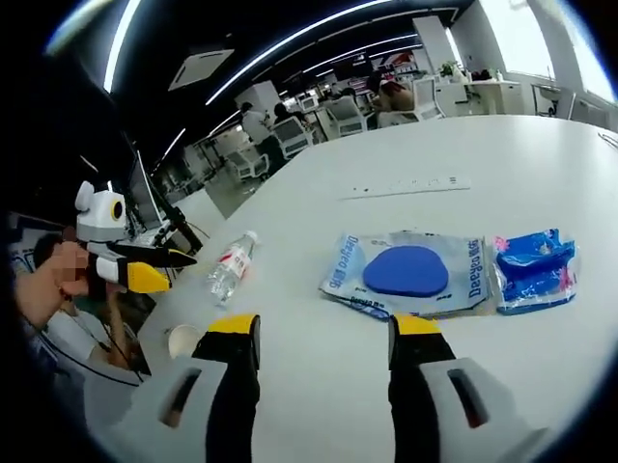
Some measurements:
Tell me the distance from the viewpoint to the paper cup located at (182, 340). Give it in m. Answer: I'd say 0.237 m.
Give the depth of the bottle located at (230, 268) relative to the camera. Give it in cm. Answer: 35.1 cm.
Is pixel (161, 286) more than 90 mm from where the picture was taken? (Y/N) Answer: Y
